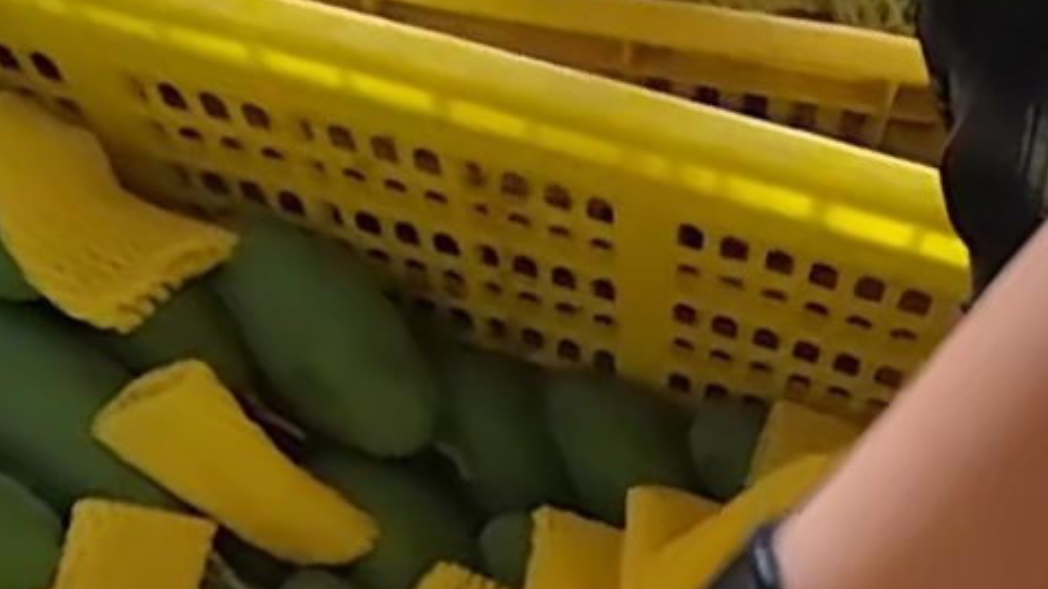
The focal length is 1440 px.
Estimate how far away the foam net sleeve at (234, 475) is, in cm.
56.4
